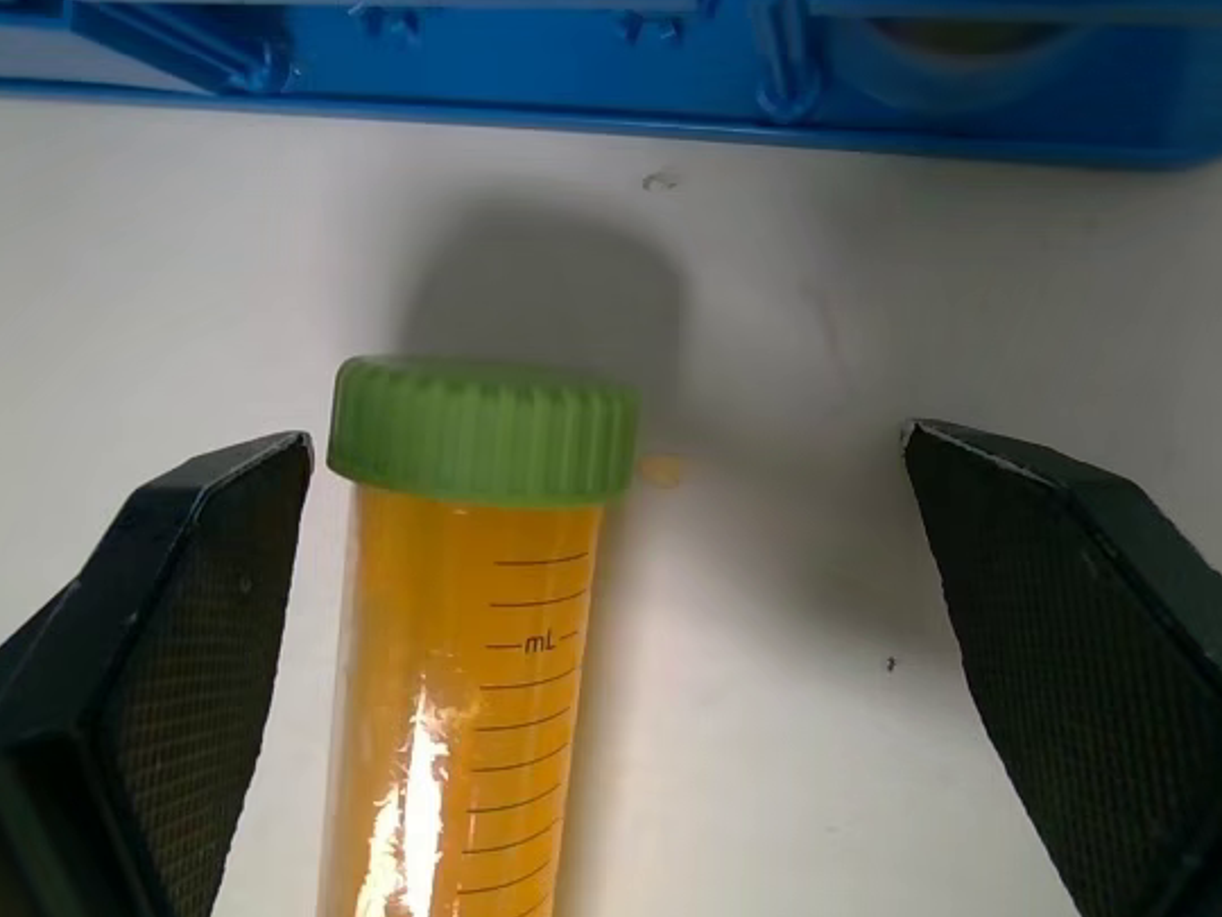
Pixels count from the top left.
wondering how long the green cap is
(Unit: cm)
=> 3.2 cm
Hey, how wide's the green cap? (Unit: cm)
=> 1.5 cm
Give the depth of the green cap relative to the camera. (Unit: cm)
=> 9.2 cm
What's the depth of the yellow tube @ x=471, y=594 in this frame? (Unit: cm)
=> 9.4 cm
